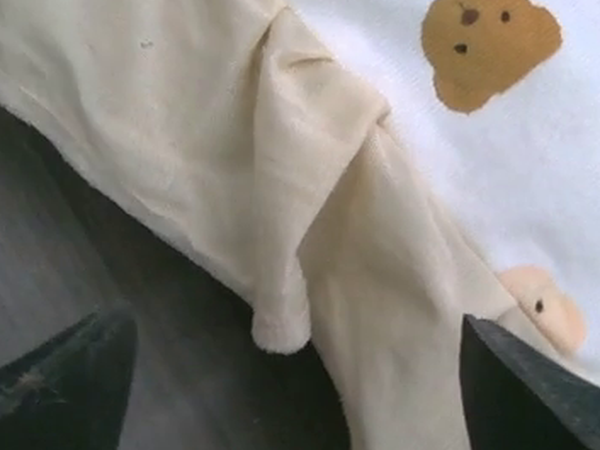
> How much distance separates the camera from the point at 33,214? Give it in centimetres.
About 28 cm from the camera.
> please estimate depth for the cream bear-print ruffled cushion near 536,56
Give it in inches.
The depth is 8 in.
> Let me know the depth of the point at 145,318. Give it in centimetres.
That's 29 cm.
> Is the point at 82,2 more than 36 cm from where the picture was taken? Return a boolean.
False
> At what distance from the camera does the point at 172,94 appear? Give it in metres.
I'd estimate 0.21 m.
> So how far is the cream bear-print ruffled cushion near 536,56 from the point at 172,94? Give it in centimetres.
It comes to 10 cm.
